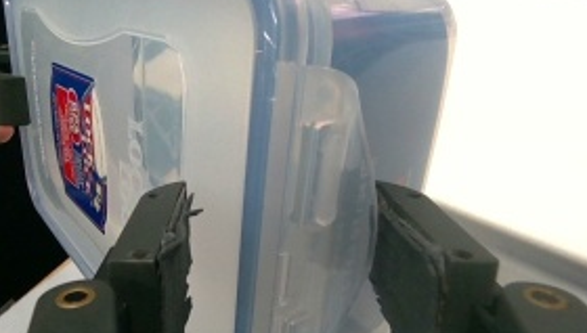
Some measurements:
depth order the surface at (149, 158) vs the surface at (376, 273) - farther	the surface at (149, 158)
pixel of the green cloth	no green cloth visible
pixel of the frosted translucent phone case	no frosted translucent phone case in this image
sensor-to-surface at (154, 252) distance	6.8 centimeters
nearer item, the surface at (420, 319) vs the container @ (143, 99)	the surface at (420, 319)
